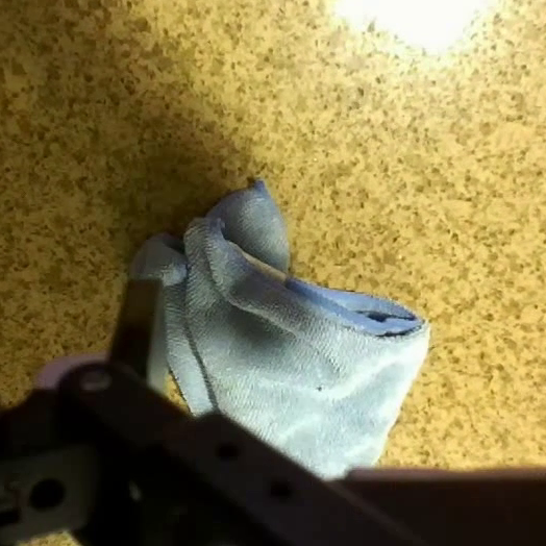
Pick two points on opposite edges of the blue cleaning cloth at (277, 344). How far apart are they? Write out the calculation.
True size ≈ 16.8 cm
Edge pixels: (155, 239), (387, 438)
Apparent size = √((387 - 155)² + (438 - 239)²) = 306 px
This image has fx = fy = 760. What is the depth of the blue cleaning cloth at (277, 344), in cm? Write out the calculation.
Depth = focal length · true size / apparent size = 760 · 16.8 / 306 = 41.7 cm
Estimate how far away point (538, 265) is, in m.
0.436
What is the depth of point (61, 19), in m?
0.413
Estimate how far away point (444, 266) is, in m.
0.437
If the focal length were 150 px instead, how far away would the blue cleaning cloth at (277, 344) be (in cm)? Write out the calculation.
Depth = focal length · true size / apparent size = 150 · 16.8 / 306 = 8.2 cm
